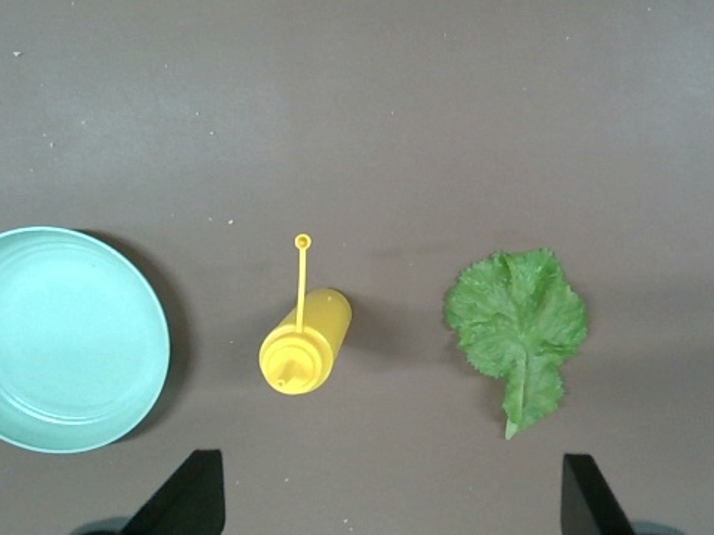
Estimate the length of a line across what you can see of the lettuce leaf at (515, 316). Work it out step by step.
True span ~ 14.2 cm
Opposite edges: (486, 259), (559, 399)
Span in the image = sqrt((559 - 486)**2 + (399 - 259)**2) = 158 px
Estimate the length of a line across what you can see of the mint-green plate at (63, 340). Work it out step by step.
True span ~ 19.4 cm
Opposite edges: (62, 230), (62, 452)
Span in the image = 452 - 230 = 222 px
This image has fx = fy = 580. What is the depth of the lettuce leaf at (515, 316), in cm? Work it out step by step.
Distance = focal length * true span / span in the image = 580 * 14.2 / 158 = 52.1 cm
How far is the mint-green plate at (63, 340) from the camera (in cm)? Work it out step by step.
Distance = focal length * true span / span in the image = 580 * 19.4 / 222 = 50.7 cm
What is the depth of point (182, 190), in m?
0.49
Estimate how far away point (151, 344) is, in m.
0.50
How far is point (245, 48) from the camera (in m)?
0.48
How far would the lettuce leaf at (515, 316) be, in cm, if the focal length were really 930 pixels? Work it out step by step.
Distance = focal length * true span / span in the image = 930 * 14.2 / 158 = 83.6 cm
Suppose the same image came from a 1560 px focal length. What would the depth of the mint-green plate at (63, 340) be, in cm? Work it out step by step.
Distance = focal length * true span / span in the image = 1560 * 19.4 / 222 = 136.3 cm
